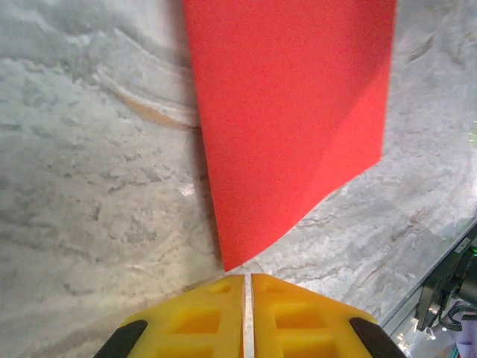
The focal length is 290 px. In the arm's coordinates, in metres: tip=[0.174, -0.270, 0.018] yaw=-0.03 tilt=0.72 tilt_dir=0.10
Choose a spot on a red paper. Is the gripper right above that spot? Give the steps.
Red paper: pixel (292, 72)
Going straight down, the gripper lands at: (231, 277)
Gap right in the image ≈ 0.016 m
Gap up in the image ≈ 0.065 m
Image right, in the arm's axes = (cos(yaw), sin(yaw)) = (cos(-0.03), sin(-0.03)) = (1.000, -0.030)
Image up, in the arm's axes = (-sin(yaw), cos(yaw)) = (0.030, 1.000)
Move = gap right · image right + gap up · image up = 0.016 · (1.000, -0.030) + 0.065 · (0.030, 1.000) = (0.018, 0.065) m
Target = tip + move = (0.174, -0.270) + (0.018, 0.065) = (0.192, -0.205) m
Distance to move = √(0.018² + 0.065²) = 0.067 m
Lined up (within 0.02 m)? 0.067 ≥ 0.02, so no
